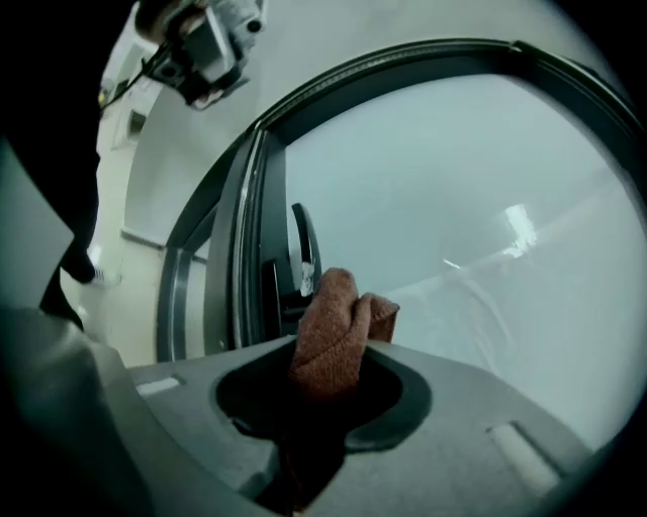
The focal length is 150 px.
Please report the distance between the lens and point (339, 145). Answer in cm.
25 centimetres
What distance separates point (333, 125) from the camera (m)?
0.29 metres
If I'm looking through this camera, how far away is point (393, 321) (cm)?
10 centimetres
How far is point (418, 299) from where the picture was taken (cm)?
13 centimetres
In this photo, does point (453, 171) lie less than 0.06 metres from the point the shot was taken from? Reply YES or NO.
NO
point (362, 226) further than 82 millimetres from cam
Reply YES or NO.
YES
